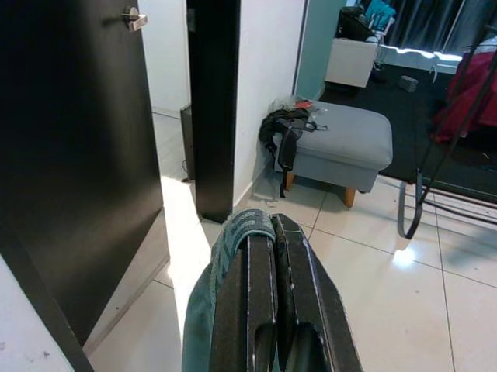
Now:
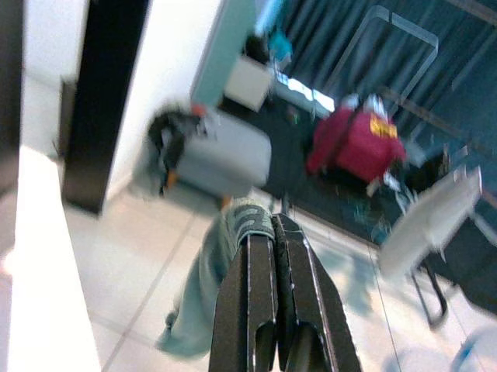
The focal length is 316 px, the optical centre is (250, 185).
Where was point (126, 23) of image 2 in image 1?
[220, 41]
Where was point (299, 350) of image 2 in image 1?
on the gripper
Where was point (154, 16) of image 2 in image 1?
[244, 25]
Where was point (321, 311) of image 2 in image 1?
on the gripper
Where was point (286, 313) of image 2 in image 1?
on the gripper
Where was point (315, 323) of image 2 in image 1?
on the gripper
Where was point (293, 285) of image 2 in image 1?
on the gripper
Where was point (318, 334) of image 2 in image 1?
on the gripper
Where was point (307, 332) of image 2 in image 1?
on the gripper
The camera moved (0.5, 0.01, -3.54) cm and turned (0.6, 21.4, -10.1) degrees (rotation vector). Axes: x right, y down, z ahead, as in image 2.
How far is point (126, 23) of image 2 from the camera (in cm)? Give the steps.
In image 1: (220, 41)
Lens distortion: small
Without the rotation = (220, 41) rotated by (-0.6, -21.4, 10.1) degrees = (121, 17)
Parallax in y = 17 - 23 = -6 px, too small to triangulate
Estimated depth ≈ 91.1 cm
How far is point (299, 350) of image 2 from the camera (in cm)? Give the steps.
In image 1: it moves with the camera, so can't triangulate
Estimated depth ≈ 6.5 cm
